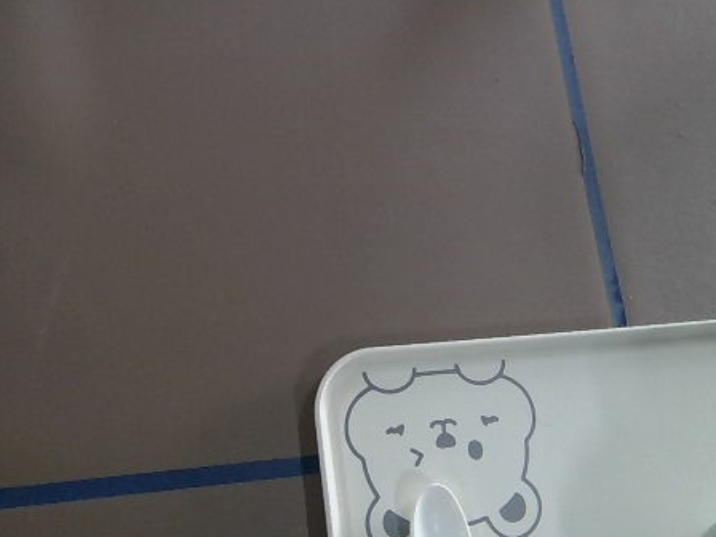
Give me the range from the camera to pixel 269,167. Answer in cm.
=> Pixel 269,167 sits about 42.2 cm away.
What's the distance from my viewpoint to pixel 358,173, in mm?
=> Estimated at 437 mm.
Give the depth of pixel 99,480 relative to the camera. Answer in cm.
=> Somewhere near 36.0 cm.
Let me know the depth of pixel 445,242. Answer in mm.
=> Pixel 445,242 sits about 443 mm away.
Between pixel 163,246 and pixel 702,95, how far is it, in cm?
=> They're about 37.6 cm apart.
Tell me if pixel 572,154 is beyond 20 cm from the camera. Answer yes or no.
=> Yes
